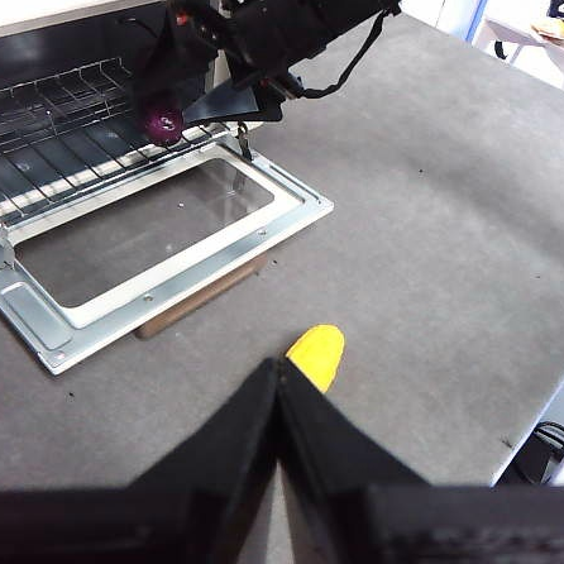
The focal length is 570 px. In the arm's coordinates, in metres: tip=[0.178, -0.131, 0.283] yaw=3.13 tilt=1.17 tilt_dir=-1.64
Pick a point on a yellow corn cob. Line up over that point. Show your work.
Yellow corn cob: pixel (318, 350)
Going straight down, the gripper lands: below the picture
Gap right in the picture ≈ 0.060 m
Gap up in the picture ≈ 0.194 m
Picture right, in the arm's axes = (cos(yaw), sin(yaw)) = (cos(3.13), sin(3.13)) = (-1.000, 0.012)
Picture up, in the arm's axes = (-sin(yaw), cos(yaw)) = (-0.012, -1.000)
Move = gap right · picture right + gap up · picture up = 0.060 · (-1.000, 0.012) + 0.194 · (-0.012, -1.000) = (-0.062, -0.193) m
New position = tip + move = (0.178, -0.131) + (-0.062, -0.193) = (0.116, -0.324) m
Distance to move = √((-0.062)² + (-0.193)²) = 0.203 m
Lined up before moving (within 0.02 m)? 0.203 ≥ 0.02, so no
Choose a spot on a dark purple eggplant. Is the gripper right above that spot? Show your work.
Dark purple eggplant: pixel (163, 118)
Going straight down, the gripper lands: below the picture
Gap right in the picture ≈ -0.080 m
Gap up in the picture ≈ 0.388 m
Picture right, in the arm's axes = (cos(yaw), sin(yaw)) = (cos(3.13), sin(3.13)) = (-1.000, 0.012)
Picture up, in the arm's axes = (-sin(yaw), cos(yaw)) = (-0.012, -1.000)
Move = gap right · picture right + gap up · picture up = -0.080 · (-1.000, 0.012) + 0.388 · (-0.012, -1.000) = (0.075, -0.389) m
New position = tip + move = (0.178, -0.131) + (0.075, -0.389) = (0.253, -0.520) m
Distance to move = √(0.075² + (-0.389)²) = 0.396 m
Lined up (within 0.02 m)? 0.396 ≥ 0.02, so no
